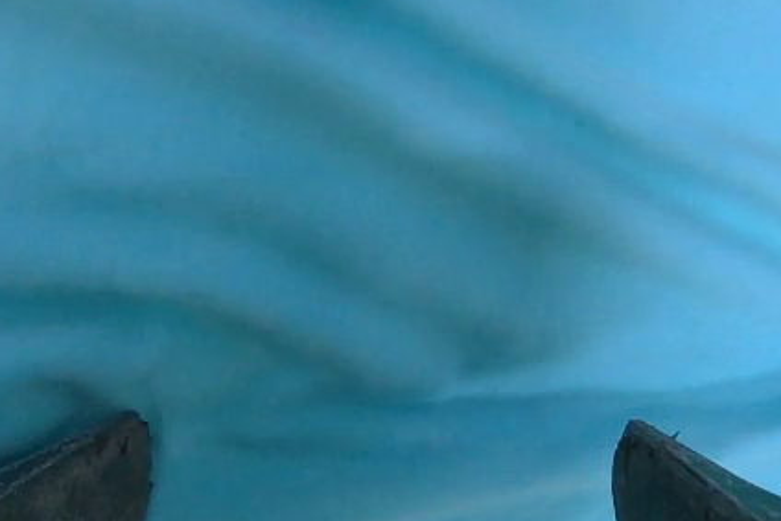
gripper lateral delta to the cloth at [398, 185] - 0.4cm to the right
tool tip to the cloth at [398, 185] along axis - 3.8cm
